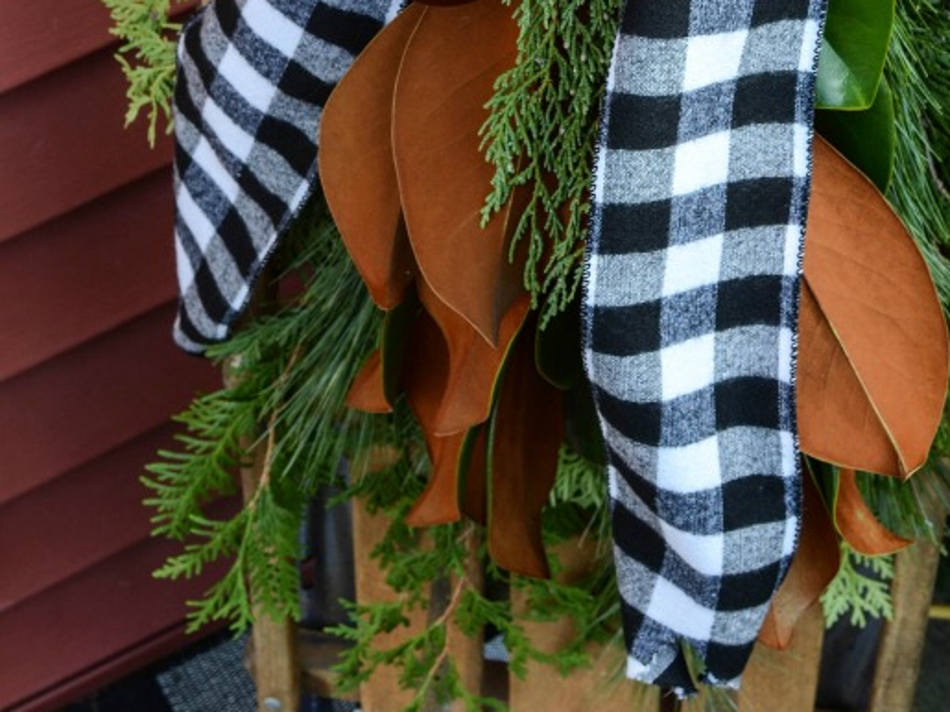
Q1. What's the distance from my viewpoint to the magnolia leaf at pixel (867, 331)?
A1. approx. 108.7cm

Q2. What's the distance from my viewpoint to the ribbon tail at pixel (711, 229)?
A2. approx. 104.5cm

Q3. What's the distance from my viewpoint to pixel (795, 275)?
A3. approx. 105.1cm

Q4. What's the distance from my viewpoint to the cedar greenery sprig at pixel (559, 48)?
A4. approx. 104.5cm

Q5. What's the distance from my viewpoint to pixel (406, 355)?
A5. approx. 117.9cm

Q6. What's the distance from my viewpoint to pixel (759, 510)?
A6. approx. 108.8cm

